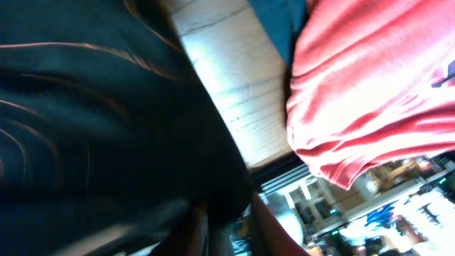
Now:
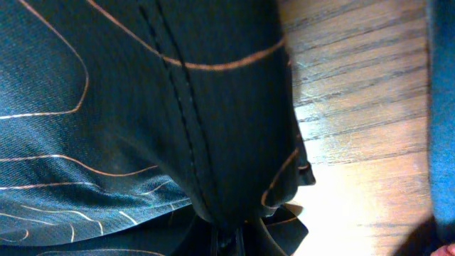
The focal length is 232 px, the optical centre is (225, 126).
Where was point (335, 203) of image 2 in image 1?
[221, 66]
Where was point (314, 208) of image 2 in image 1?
[209, 76]
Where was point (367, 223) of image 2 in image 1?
[251, 82]
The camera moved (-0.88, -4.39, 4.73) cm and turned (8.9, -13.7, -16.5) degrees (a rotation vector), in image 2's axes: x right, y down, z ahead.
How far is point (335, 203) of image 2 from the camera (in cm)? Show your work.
Match in image 1: (221, 66)
Lens distortion: small
With the camera's turn undone = (221, 66) rotated by (-8.9, 13.7, 16.5) degrees = (288, 111)
Disparity in y = 111 − 203 = -92 px
Pixels from centre = 111 − 126 = -15 px
Depth = (focal length × move down − pixels from centre × move ahead) / disparity = (232 × (-4.39) − (-15) × 4.73) / (-92) = (-1018.48 − (-70.95)) / (-92) = -947.53 / (-92) = 10.3 cm
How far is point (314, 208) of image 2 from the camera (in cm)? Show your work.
Match in image 1: (209, 76)
Lens distortion: small
With the camera's turn undone = (209, 76) rotated by (-8.9, 13.7, 16.5) degrees = (274, 117)
Disparity in y = 117 − 208 = -91 px
Pixels from centre = 117 − 126 = -9 px
Depth = (focal length × move down − pixels from centre × move ahead) / disparity = (232 × (-4.39) − (-9) × 4.73) / (-91) = (-1018.48 − (-42.57)) / (-91) = -975.91 / (-91) = 10.7 cm
